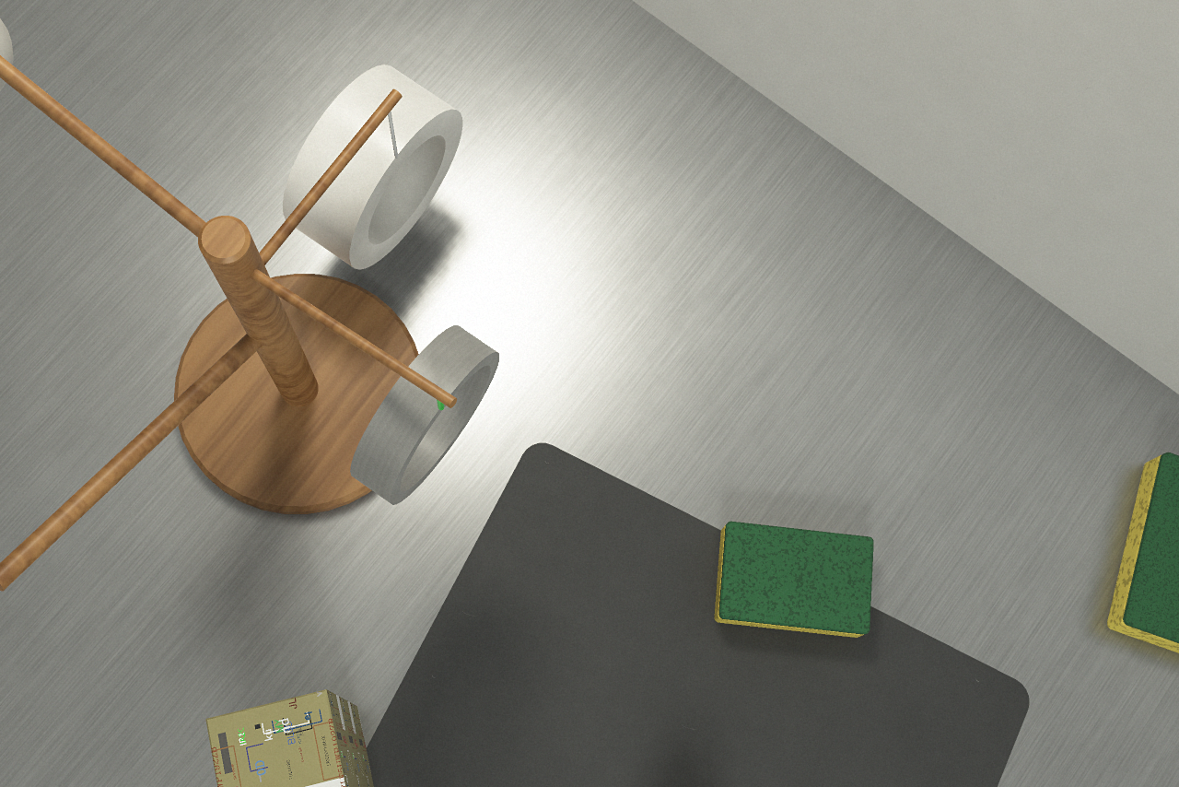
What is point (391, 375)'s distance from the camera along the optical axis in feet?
2.925

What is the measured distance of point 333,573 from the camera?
0.870m

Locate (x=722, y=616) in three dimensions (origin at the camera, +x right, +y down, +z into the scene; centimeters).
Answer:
(8.0, 13.5, 85.3)

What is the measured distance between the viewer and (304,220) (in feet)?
2.659

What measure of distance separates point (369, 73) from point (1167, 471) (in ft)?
1.797

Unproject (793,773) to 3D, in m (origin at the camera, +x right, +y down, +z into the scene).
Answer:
(0.124, 0.230, 0.855)

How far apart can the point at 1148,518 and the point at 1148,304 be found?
0.438ft

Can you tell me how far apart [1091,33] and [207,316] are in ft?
1.790

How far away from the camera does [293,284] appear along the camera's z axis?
2.964 feet

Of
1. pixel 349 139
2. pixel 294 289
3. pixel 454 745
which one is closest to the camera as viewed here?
pixel 349 139

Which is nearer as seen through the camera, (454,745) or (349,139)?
(349,139)

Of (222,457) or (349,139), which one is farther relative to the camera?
(222,457)

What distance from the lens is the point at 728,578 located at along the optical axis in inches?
33.81

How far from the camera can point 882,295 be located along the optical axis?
94.2cm

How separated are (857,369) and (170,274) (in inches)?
17.80

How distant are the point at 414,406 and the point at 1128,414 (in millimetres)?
515

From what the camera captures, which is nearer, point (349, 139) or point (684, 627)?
point (349, 139)

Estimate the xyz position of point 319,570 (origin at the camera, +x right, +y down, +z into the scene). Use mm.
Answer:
(-167, 109, 870)

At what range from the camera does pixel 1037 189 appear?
854 millimetres

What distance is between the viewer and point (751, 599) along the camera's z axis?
85.6 centimetres

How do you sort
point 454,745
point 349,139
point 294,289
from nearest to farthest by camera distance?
point 349,139 → point 454,745 → point 294,289

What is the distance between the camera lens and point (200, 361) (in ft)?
2.907

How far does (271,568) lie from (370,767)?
13.5cm
